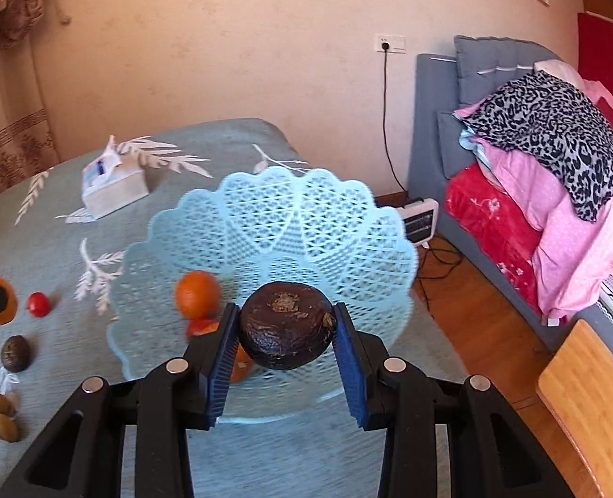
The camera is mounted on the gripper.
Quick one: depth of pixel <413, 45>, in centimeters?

109.6 cm

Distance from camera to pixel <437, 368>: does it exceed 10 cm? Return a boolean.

true

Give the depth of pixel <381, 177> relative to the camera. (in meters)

1.521 m

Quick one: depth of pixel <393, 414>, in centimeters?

6.4 cm

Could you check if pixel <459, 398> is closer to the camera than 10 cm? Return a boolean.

true

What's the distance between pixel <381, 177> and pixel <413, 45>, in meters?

0.750 m

